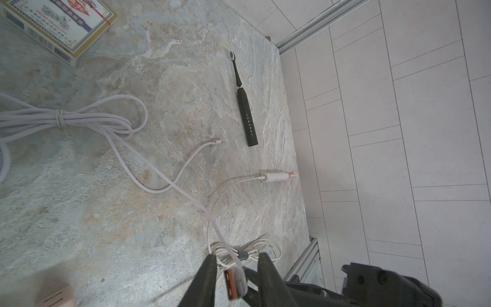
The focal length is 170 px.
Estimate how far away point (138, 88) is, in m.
0.250
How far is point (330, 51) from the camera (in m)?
0.570
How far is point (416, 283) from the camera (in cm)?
11.0
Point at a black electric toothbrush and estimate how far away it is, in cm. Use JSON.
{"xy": [251, 138], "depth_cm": 41.7}
